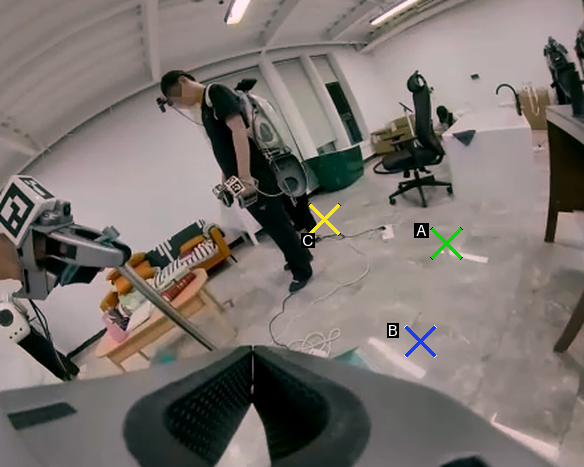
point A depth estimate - 1.22 m.
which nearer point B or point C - Point B.
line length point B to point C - 1.82 m.
